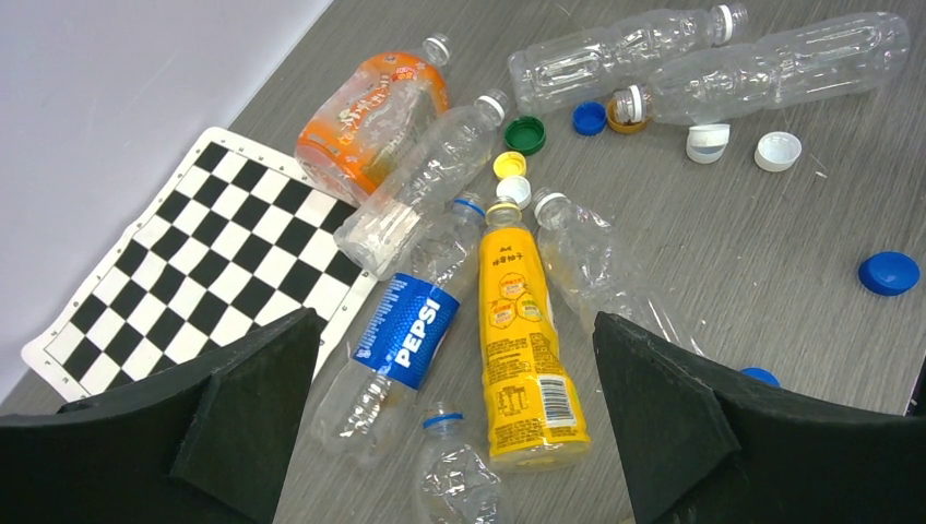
How far do I need to slide sideways to line up with the white cap @ column 780, row 144? A rough figure will do. -> Right 263 mm.
remaining end effector advance to the white cap @ column 780, row 144? A rough figure will do. -> ~236 mm.
whats the distance gripper tips -> the yellow bottle @ column 538, row 437
A rough figure will do. -> ~167 mm.
How far left or right should I steer the arm to line up with the blue cap @ column 889, row 272? A rough figure will do. -> Right 301 mm.
Tell me how much farther the gripper must advance to line up with the blue cap @ column 889, row 272. A rough figure will do. -> ~121 mm.
